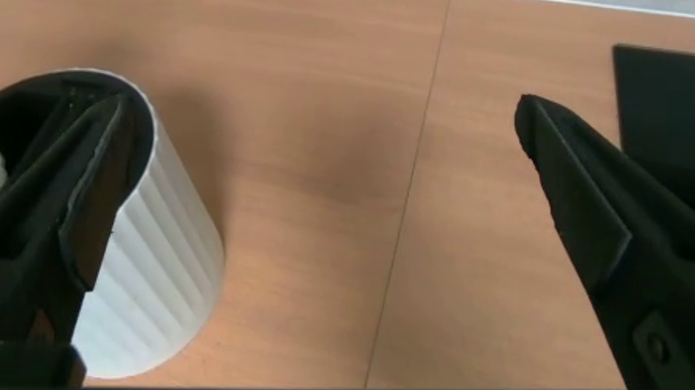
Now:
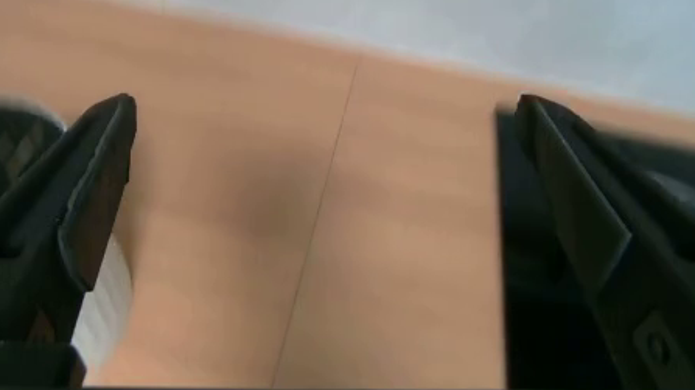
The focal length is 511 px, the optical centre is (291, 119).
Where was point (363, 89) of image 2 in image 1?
[455, 34]
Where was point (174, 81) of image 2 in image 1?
[252, 40]
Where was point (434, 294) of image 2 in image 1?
[550, 258]
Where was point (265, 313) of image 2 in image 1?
[360, 279]
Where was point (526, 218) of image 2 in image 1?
[659, 170]
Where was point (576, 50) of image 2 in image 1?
out of view
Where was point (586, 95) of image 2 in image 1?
out of view
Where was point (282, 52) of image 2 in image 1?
[363, 0]
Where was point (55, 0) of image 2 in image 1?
out of view
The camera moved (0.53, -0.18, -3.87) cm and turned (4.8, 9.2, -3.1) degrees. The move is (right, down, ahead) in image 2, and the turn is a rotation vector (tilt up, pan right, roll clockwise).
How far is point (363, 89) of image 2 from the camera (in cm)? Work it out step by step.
In image 1: (455, 34)
Lens distortion: small
Without the rotation = (455, 34) rotated by (-4.8, -9.2, 3.1) degrees = (370, 86)
Shift in x = 370 - 363 = 7 px, too small to triangulate
Depth by eye ≈ 72.6 cm
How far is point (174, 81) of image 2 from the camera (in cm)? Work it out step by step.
In image 1: (252, 40)
Lens distortion: small
Without the rotation = (252, 40) rotated by (-4.8, -9.2, 3.1) degrees = (172, 78)
Shift in y = 78 - 81 = -3 px, too small to triangulate
Depth by eye ≈ 71.5 cm
